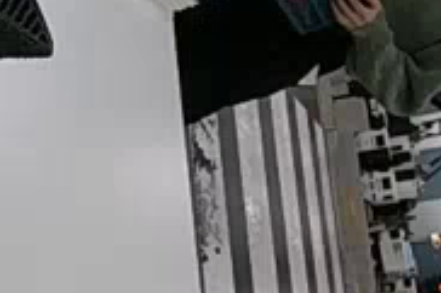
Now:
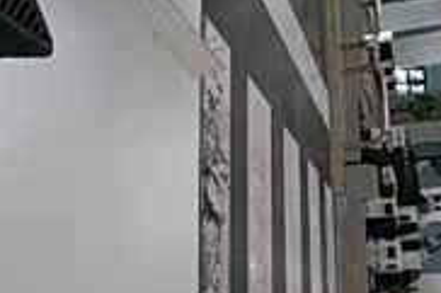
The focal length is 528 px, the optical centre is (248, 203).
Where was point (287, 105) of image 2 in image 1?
hidden
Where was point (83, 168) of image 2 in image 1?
[61, 112]
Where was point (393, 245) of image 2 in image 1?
[388, 176]
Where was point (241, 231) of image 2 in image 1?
[234, 176]
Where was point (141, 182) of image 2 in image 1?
[123, 124]
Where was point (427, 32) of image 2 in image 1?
out of view
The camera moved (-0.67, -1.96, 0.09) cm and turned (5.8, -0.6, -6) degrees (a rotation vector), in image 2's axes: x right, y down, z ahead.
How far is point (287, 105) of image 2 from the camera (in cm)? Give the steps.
Match in image 1: hidden, so can't triangulate
Estimated depth ≈ 460.5 cm
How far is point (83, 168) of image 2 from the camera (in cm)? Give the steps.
Match in image 1: (61, 112)
Lens distortion: small
With the camera's turn undone = (61, 112) rotated by (-5.8, 0.6, 6) degrees = (77, 148)
Disparity in y = 148 - 168 = -20 px
Pixels from centre = 148 - 203 = -55 px
Depth = (focal length × move down - pixels from centre × move ahead) / disparity = (528 × (-1.96) - (-55) × 0.09) / (-20) = (-1034.88 - (-4.95)) / (-20) = -1029.93 / (-20) = 51.5 cm
